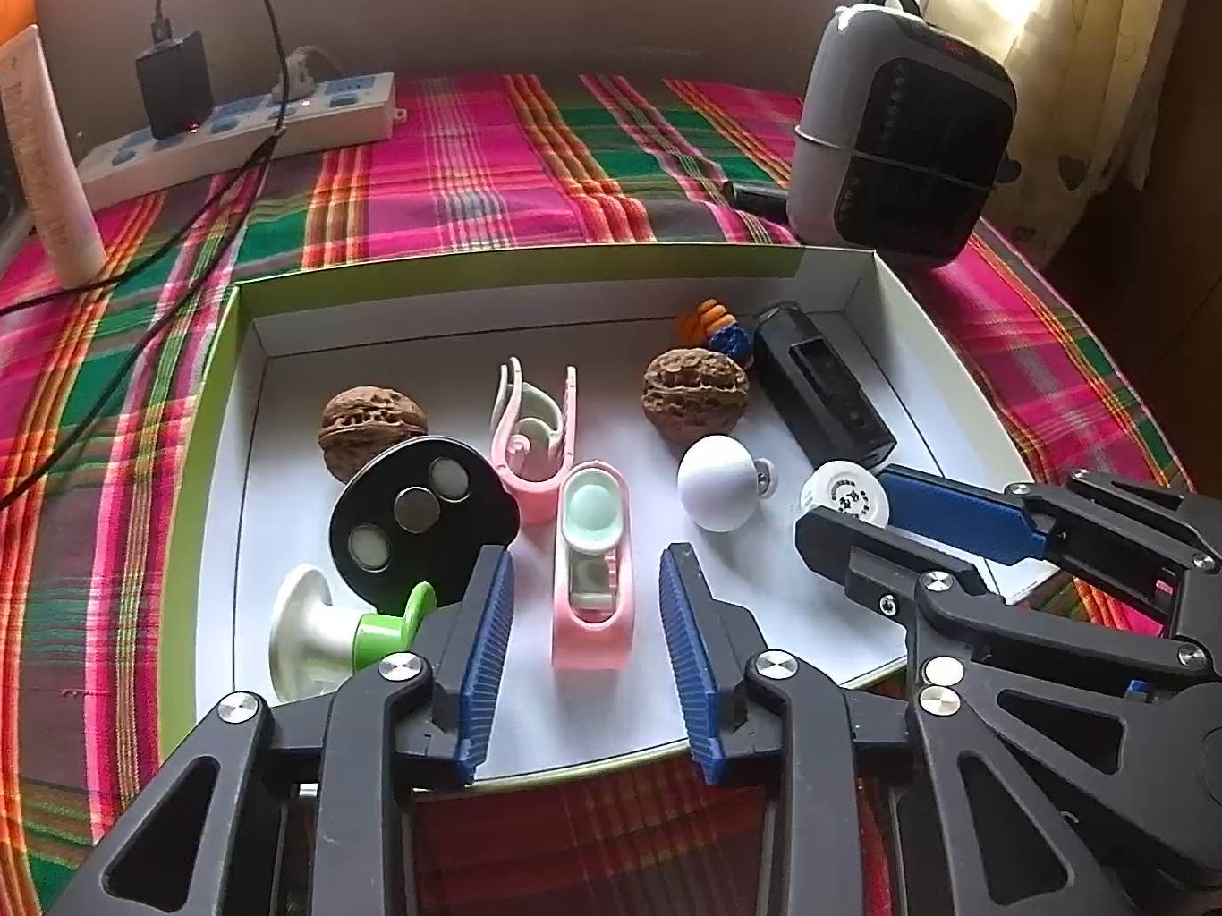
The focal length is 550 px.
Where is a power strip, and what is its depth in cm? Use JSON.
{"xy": [246, 139], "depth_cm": 25.8}
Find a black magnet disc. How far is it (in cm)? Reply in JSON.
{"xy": [420, 529], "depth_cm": 11.9}
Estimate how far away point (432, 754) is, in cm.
6.6
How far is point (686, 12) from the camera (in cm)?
41.9
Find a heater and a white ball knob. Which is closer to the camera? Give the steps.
Heater: at (899, 135), depth ≈ 19.4 cm
White ball knob: at (717, 484), depth ≈ 13.9 cm
Compare the depths: 13.9 < 19.4
Closer to the camera: white ball knob
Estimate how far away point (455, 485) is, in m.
0.13
